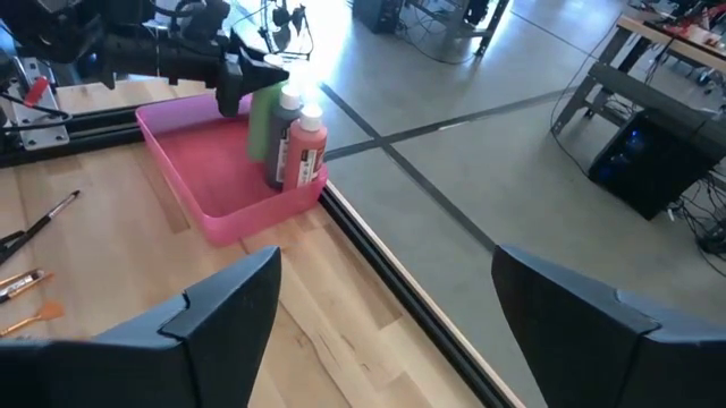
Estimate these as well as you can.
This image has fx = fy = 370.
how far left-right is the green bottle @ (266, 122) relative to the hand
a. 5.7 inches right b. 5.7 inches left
b.
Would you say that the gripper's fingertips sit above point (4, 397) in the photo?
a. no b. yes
b.
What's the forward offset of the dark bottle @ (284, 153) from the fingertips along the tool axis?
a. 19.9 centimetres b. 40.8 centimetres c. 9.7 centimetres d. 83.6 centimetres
b.
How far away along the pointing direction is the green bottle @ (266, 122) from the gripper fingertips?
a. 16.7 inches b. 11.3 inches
a.
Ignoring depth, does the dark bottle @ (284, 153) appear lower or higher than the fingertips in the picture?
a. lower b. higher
b.
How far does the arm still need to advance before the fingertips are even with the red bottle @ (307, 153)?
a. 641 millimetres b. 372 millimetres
b.
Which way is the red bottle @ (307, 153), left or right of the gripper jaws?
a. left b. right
a.
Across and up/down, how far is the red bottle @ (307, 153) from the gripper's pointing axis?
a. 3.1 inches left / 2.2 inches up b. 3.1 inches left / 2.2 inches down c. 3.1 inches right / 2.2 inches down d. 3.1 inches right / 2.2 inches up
b.
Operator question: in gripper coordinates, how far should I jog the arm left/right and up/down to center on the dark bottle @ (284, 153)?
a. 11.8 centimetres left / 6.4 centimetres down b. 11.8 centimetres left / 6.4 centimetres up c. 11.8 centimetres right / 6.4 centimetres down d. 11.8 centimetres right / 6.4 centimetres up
a.
